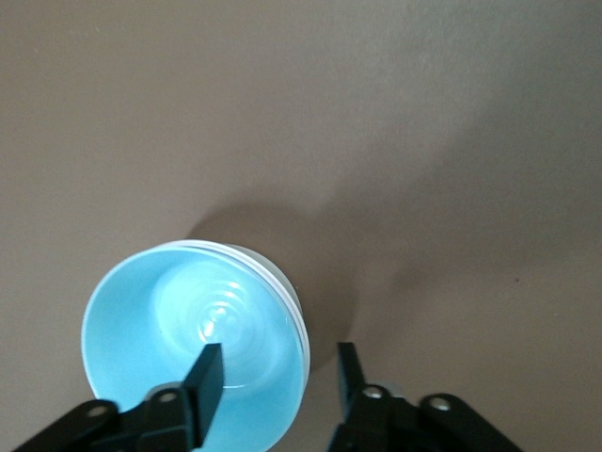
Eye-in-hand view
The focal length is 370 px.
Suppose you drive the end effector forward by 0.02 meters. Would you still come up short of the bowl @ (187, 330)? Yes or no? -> yes
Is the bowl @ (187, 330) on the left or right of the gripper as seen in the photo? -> left
